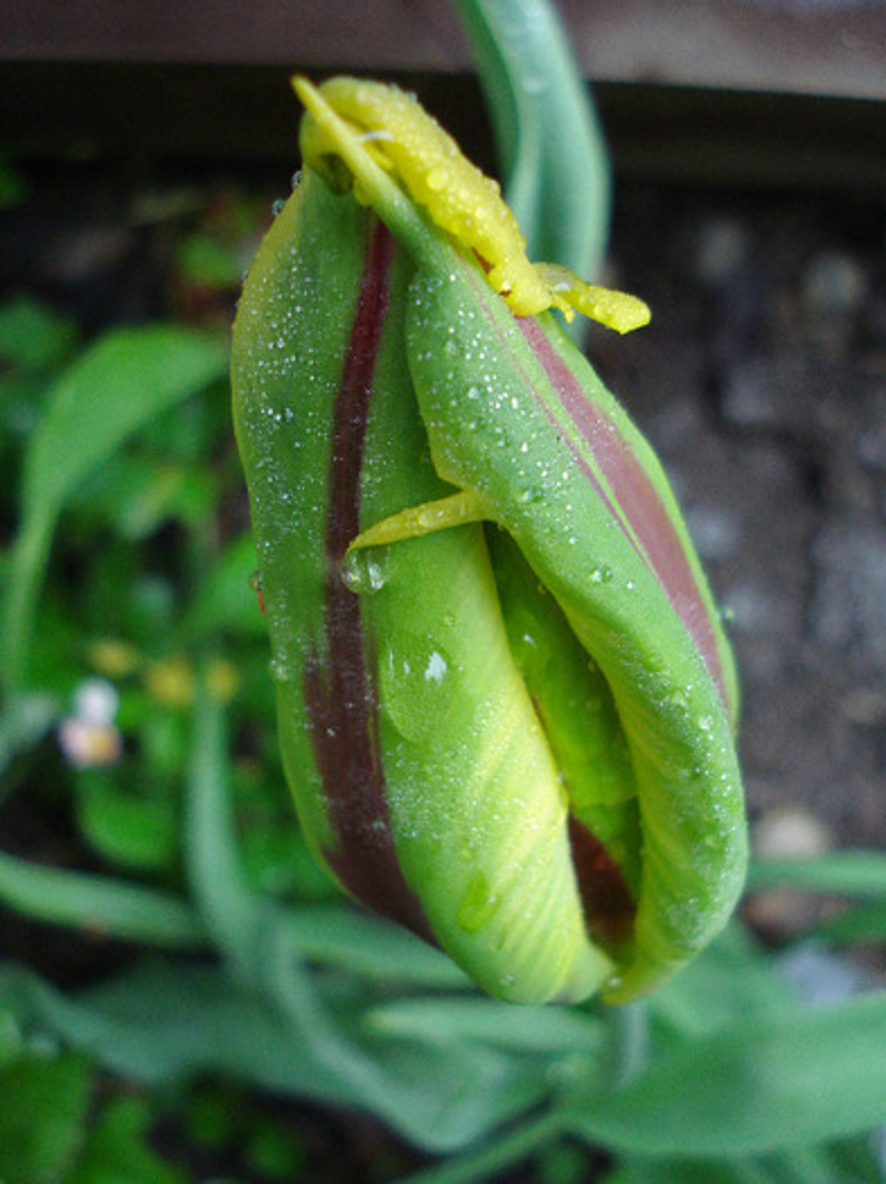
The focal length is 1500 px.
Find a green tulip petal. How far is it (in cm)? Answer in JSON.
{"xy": [391, 648], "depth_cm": 10.2}
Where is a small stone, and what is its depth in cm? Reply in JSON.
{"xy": [790, 835], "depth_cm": 26.2}
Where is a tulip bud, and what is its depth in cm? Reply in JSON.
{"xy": [476, 580], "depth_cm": 10.0}
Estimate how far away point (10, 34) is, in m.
0.21
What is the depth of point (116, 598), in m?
0.25
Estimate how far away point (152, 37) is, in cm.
21.0
